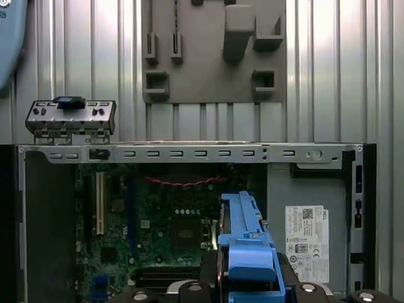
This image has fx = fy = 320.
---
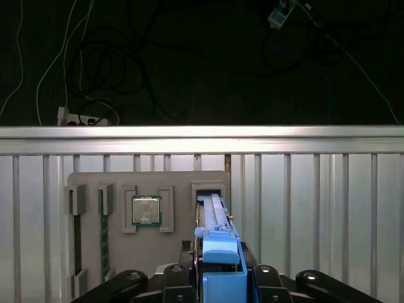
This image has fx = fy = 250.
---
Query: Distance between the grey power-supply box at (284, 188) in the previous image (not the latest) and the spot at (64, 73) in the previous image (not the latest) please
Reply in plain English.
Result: I get 14.3 in.
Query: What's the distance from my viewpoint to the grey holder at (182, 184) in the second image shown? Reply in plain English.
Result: 12.7 in.
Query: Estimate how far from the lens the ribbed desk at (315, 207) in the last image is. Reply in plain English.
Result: 13.2 in or so.
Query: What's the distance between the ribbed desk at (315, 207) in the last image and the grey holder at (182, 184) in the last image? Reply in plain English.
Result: Roughly 7.1 in.
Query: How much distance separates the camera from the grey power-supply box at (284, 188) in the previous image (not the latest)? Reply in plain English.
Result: The camera is 12.2 in from the grey power-supply box at (284, 188) in the previous image (not the latest).
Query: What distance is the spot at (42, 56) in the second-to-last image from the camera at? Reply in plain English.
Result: The depth is 18.9 in.
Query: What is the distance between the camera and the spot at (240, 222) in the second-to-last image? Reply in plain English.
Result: Roughly 7.0 in from the viewpoint.
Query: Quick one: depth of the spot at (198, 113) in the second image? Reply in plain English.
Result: Roughly 45.4 in.
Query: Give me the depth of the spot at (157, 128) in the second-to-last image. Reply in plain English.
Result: Depth: 18.6 in.
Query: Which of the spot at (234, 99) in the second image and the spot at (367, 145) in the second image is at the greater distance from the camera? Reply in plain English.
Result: The spot at (234, 99) in the second image is further.
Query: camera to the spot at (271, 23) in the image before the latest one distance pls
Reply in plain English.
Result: The depth is 17.7 in.
